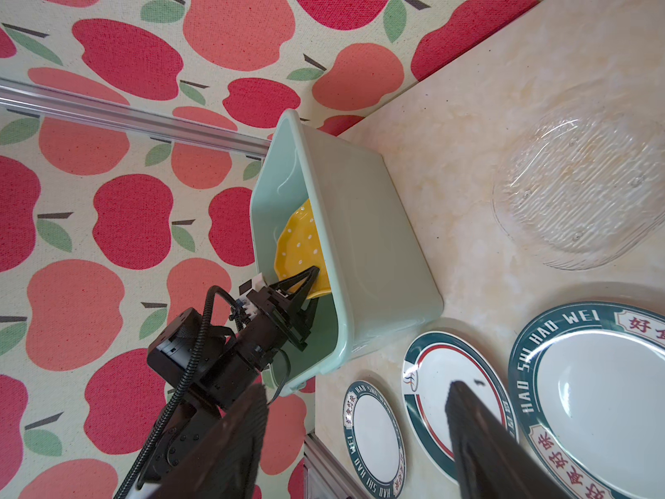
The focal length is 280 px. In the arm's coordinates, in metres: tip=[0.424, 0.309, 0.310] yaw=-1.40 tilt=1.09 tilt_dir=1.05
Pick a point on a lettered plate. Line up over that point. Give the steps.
Lettered plate: at (629, 396)
Where the gripper would land: (606, 319)
Error right in the picture ≈ 0.007 m
Error up in the picture ≈ -0.061 m
Picture right, in the arm's axes = (cos(yaw), sin(yaw)) = (cos(-1.40), sin(-1.40)) = (0.170, -0.985)
Picture up, in the arm's axes = (-sin(yaw), cos(yaw)) = (0.985, 0.170)
Move = error right × picture right + error up × picture up = 0.007 × (0.170, -0.985) + (-0.061) × (0.985, 0.170) = (-0.059, -0.017) m
Goal = tip + move = (0.424, 0.309) + (-0.059, -0.017) = (0.365, 0.292) m
Distance to move = √((-0.059)² + (-0.017)²) = 0.061 m
Already lined up (within 0.02 m)? 0.061 ≥ 0.02, so no
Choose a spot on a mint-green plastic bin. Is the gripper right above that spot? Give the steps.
Mint-green plastic bin: at (385, 298)
Where the gripper would land: (606, 319)
Error right in the picture ≈ -0.187 m
Error up in the picture ≈ 0.013 m
Picture right, in the arm's axes = (cos(yaw), sin(yaw)) = (cos(-1.40), sin(-1.40)) = (0.170, -0.985)
Picture up, in the arm's axes = (-sin(yaw), cos(yaw)) = (0.985, 0.170)
Move = error right × picture right + error up × picture up = -0.187 × (0.170, -0.985) + 0.013 × (0.985, 0.170) = (-0.019, 0.186) m
Goal = tip + move = (0.424, 0.309) + (-0.019, 0.186) = (0.405, 0.495) m
Distance to move = √((-0.019)² + 0.186²) = 0.187 m
Lined up (within 0.02 m)? 0.187 ≥ 0.02, so no
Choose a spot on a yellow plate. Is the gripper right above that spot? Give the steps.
Yellow plate: at (299, 253)
Where the gripper would land: (606, 319)
Error right in the picture ≈ -0.377 m
Error up in the picture ≈ 0.077 m
Picture right, in the arm's axes = (cos(yaw), sin(yaw)) = (cos(-1.40), sin(-1.40)) = (0.170, -0.985)
Picture up, in the arm's axes = (-sin(yaw), cos(yaw)) = (0.985, 0.170)
Move = error right × picture right + error up × picture up = -0.377 × (0.170, -0.985) + 0.077 × (0.985, 0.170) = (0.012, 0.384) m
Goal = tip + move = (0.424, 0.309) + (0.012, 0.384) = (0.436, 0.693) m
Distance to move = √(0.012² + 0.384²) = 0.384 m
Lined up (within 0.02 m)? 0.384 ≥ 0.02, so no
